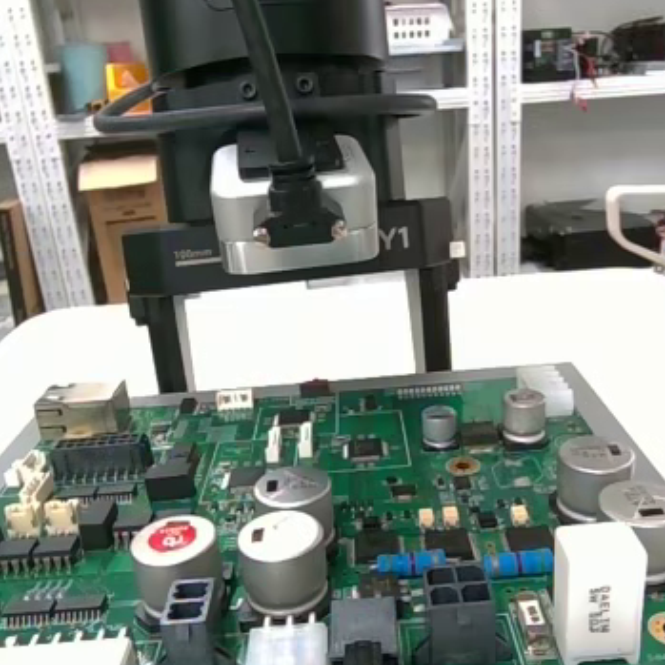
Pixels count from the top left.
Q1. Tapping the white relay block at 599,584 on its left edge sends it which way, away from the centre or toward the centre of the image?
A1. away from the centre

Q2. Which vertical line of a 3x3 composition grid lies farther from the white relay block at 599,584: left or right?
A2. left

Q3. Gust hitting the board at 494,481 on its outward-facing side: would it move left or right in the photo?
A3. left

